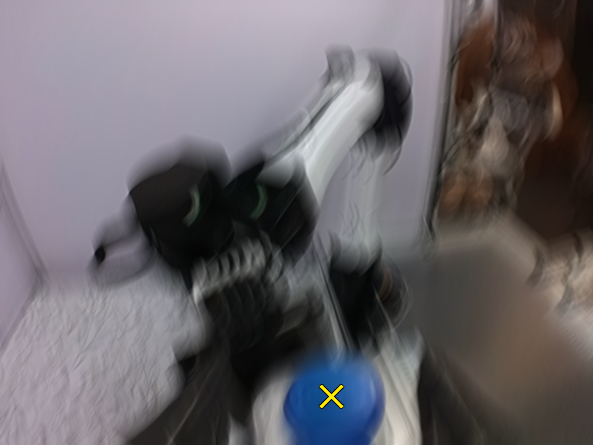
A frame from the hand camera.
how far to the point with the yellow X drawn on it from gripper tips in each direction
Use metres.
right 0.003m, then down 0.001m, then back 0.008m
